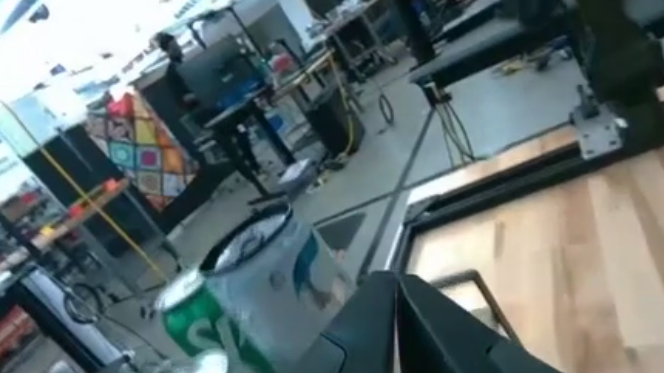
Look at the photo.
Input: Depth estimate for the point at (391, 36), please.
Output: 5.61m
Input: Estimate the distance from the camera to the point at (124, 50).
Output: 5.03m
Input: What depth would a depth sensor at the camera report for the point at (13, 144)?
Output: 4.74m
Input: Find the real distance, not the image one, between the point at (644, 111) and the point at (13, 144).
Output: 5.32m
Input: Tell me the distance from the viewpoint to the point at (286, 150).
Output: 4.84m
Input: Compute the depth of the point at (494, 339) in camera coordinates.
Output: 0.07m
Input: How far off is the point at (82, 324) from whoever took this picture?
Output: 3.19m
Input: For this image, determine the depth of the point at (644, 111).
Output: 0.63m
